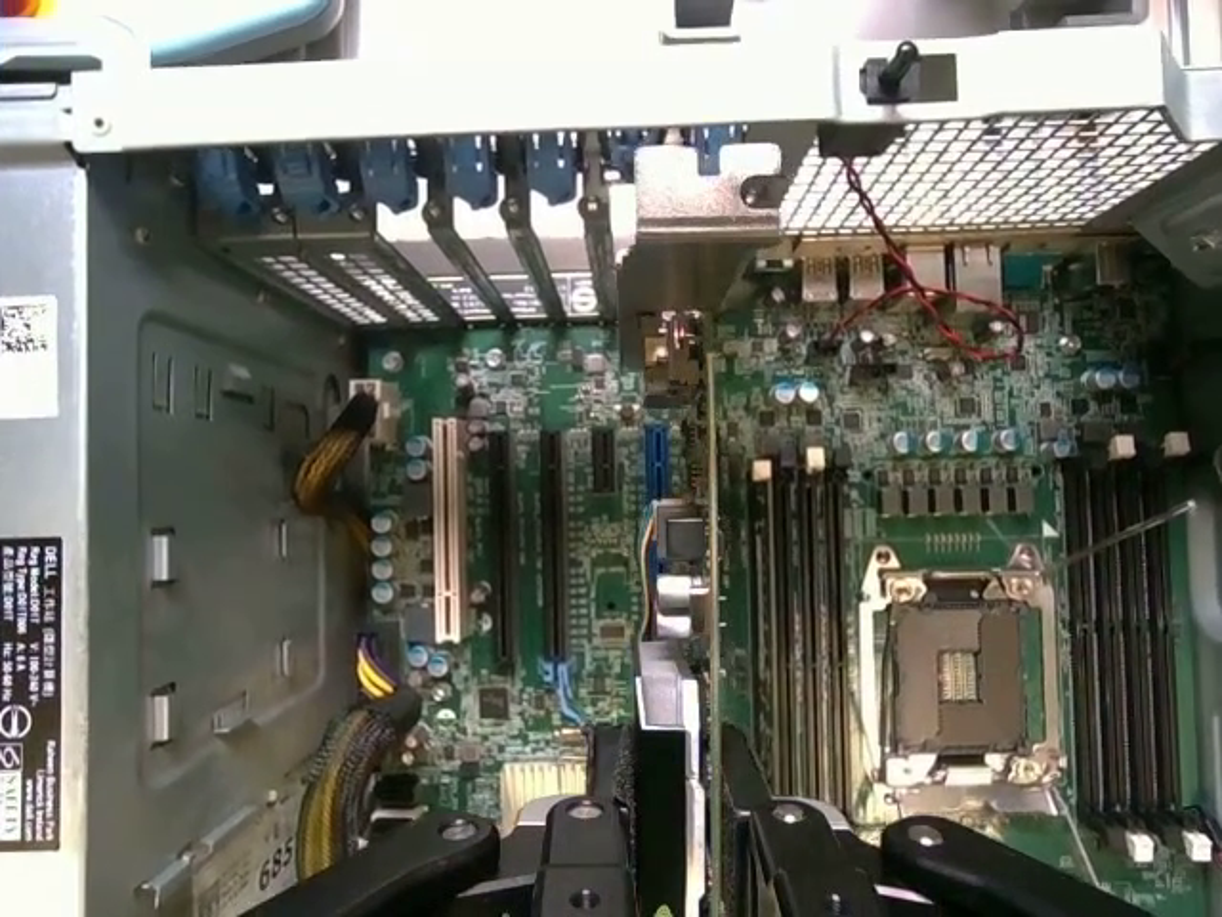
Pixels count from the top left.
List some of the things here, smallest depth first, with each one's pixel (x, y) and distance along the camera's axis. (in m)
blue plastic slot clip: [552, 159]; 0.180 m
blue plastic slot clip: [226, 182]; 0.183 m
blue plastic slot clip: [304, 180]; 0.183 m
black yellow cable bundle: [335, 816]; 0.217 m
black yellow cable bundle: [316, 491]; 0.239 m
red wire: [923, 295]; 0.252 m
black yellow cable bundle: [375, 679]; 0.263 m
green motherboard: [841, 447]; 0.280 m
black RAM slot: [1138, 705]; 0.285 m
metal expansion slot cover: [453, 623]; 0.288 m
black RAM slot: [1156, 545]; 0.288 m
black RAM slot: [1110, 598]; 0.289 m
black RAM slot: [1077, 497]; 0.291 m
black RAM slot: [787, 721]; 0.291 m
black RAM slot: [552, 484]; 0.295 m
black RAM slot: [762, 618]; 0.295 m
black RAM slot: [503, 495]; 0.298 m

